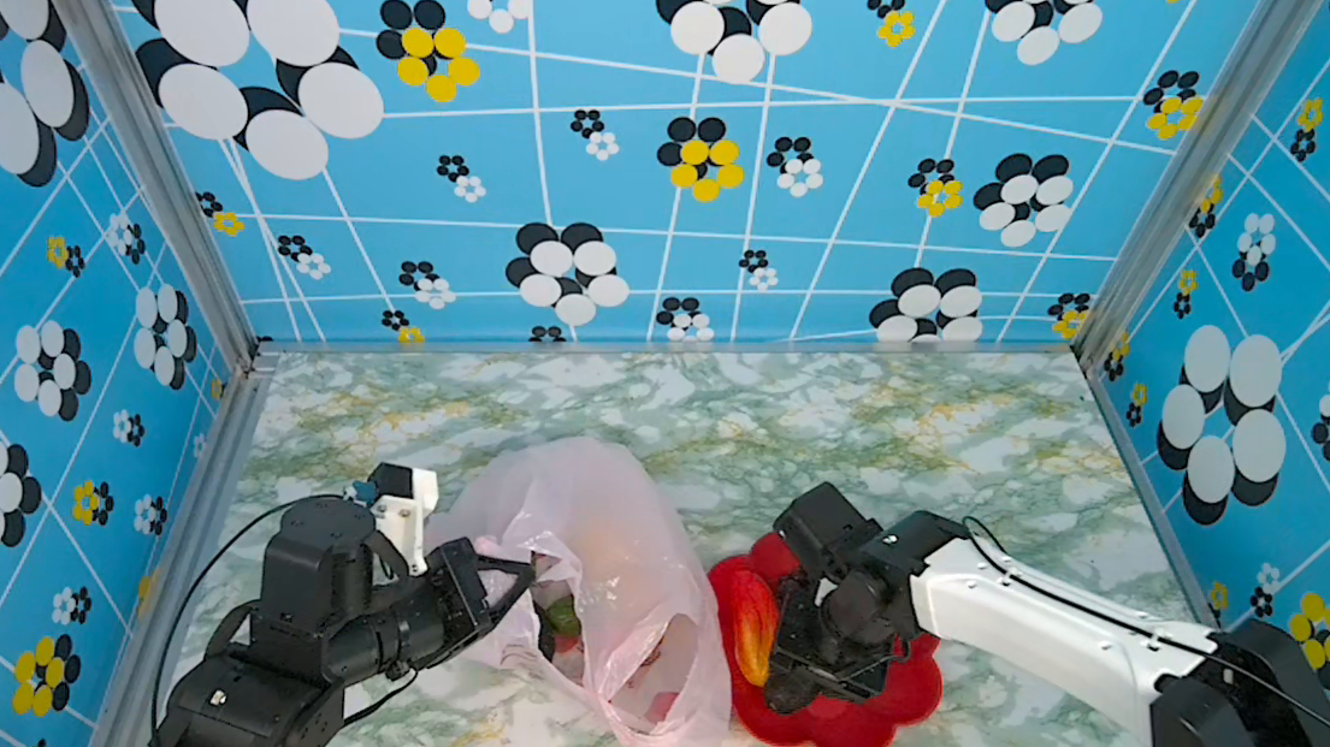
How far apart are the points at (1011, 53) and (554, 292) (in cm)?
60.9
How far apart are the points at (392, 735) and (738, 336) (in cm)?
70.8
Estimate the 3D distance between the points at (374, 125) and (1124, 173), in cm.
88.2
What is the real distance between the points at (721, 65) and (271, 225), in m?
0.588
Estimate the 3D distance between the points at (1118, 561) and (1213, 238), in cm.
38.6
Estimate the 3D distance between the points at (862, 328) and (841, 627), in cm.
62.2
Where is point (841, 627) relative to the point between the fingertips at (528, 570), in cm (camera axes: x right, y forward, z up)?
25.6, 2.0, -5.0
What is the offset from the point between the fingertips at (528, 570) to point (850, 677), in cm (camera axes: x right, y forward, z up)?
27.5, 6.4, -10.4
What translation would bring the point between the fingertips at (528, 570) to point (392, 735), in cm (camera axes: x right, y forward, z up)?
-15.4, 18.4, -19.6
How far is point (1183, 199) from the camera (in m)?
1.042
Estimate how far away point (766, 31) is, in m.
0.937
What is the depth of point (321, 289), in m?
1.189
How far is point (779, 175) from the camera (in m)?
1.071
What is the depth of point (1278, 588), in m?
0.922
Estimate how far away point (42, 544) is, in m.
0.856
